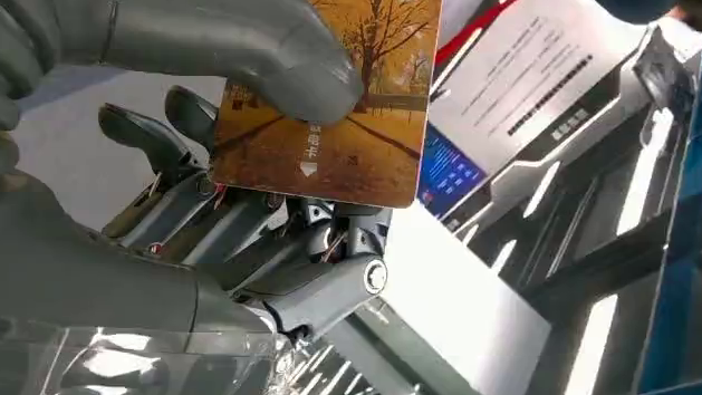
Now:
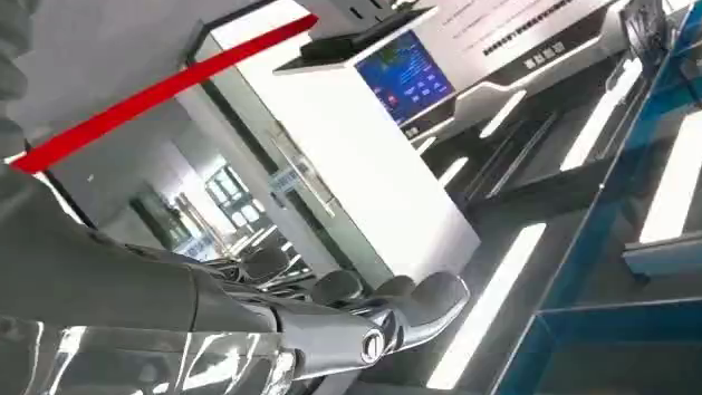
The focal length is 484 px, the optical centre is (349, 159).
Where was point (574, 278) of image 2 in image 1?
[666, 351]
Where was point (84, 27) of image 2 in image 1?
[119, 172]
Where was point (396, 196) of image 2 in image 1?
[449, 292]
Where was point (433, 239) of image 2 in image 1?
[496, 330]
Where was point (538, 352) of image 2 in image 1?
out of view
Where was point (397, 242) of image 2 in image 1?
[460, 342]
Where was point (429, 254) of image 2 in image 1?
[497, 351]
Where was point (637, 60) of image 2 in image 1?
[666, 110]
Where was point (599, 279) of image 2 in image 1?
[697, 348]
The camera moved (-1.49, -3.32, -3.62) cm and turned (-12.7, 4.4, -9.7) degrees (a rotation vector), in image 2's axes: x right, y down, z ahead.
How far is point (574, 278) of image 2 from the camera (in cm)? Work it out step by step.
Same point in image 1: (666, 351)
Lens distortion: small
With the camera's turn undone = (666, 351) rotated by (12.7, -4.4, 9.7) degrees = (573, 272)
Parallax in y = 272 - 278 = -6 px, too small to triangulate
Depth by eye ≈ 256.5 cm
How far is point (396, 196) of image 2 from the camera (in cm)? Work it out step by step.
Same point in image 1: (449, 292)
Lens distortion: small
With the camera's turn undone = (449, 292) rotated by (12.7, -4.4, 9.7) degrees = (394, 192)
Parallax in y = 192 - 196 = -4 px, too small to triangulate
Depth by eye ≈ 375.4 cm
